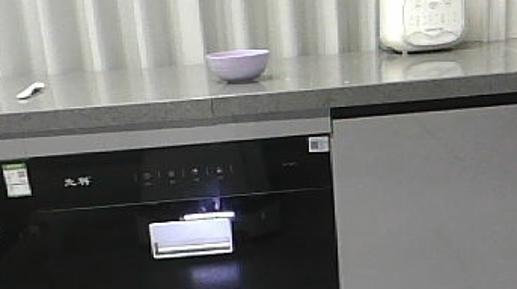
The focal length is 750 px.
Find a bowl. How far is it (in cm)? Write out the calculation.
Position in the image: (237, 65)
Edge pixels: (210, 67), (266, 64)
Apparent span = √((266 - 210)² + (67 - 64)²) = 56 px
Actual span ≈ 11.5 cm
Distance from the camera = focal length × actual span / apparent span = 750 × 11.5 / 56 = 154.0 cm
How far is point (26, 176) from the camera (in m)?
1.468
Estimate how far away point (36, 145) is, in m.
1.447
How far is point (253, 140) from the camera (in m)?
1.466
